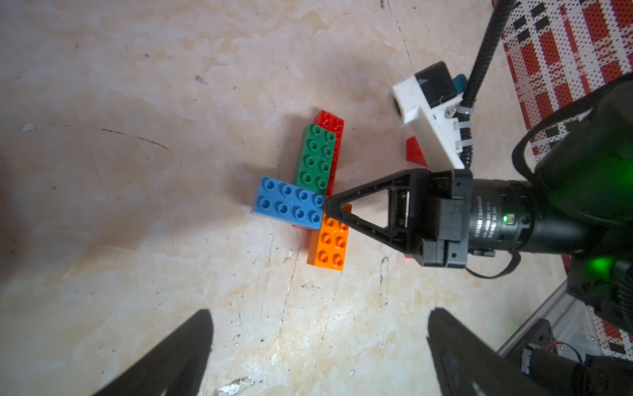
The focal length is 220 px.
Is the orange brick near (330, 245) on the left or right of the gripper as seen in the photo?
Right
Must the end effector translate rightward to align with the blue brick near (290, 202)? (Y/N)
N
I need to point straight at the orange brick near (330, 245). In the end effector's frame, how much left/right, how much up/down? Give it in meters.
Right 0.011m and down 0.047m
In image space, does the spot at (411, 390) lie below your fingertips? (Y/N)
Y
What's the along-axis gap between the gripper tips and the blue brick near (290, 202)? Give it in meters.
0.115m
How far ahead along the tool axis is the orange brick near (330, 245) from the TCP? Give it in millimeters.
107mm
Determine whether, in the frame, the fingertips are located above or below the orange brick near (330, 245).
Below
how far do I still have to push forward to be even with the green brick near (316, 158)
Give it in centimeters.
15.0cm
